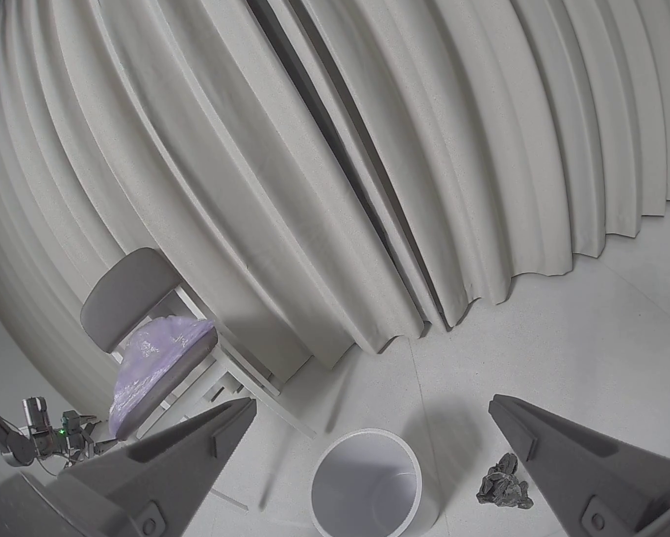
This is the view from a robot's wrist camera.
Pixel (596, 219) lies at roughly 0.572 meters from the camera.
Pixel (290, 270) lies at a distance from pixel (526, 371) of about 0.795 meters.
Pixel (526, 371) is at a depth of 0.547 meters.
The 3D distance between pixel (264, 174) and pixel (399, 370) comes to 0.744 meters.
